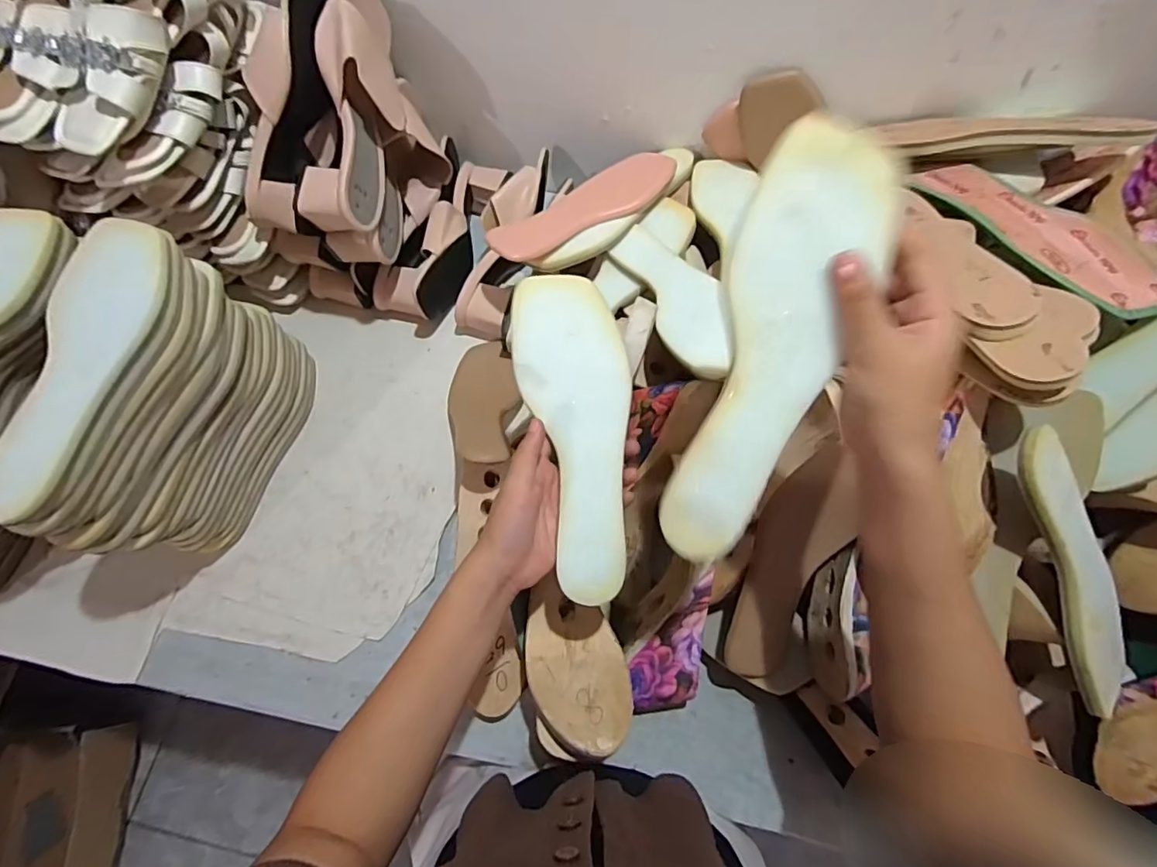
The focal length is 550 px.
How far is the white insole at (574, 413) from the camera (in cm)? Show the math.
Endpoints: (546, 274), (615, 596)
Real size ≈ 24.5 cm
Size in pixels = sqrt((615 - 546)^2 + (596 - 274)^2) = 329 px
Depth = focal length * real size / size in pixels = 550 * 24.5 / 329 = 41.0 cm
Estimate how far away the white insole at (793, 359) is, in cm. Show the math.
Endpoints: (865, 129), (683, 555)
Real size ≈ 26.1 cm
Size in pixels = sqrt((865 - 683)^2 + (555 - 129)^2) = 463 px
Depth = focal length * real size / size in pixels = 550 * 26.1 / 463 = 31.0 cm
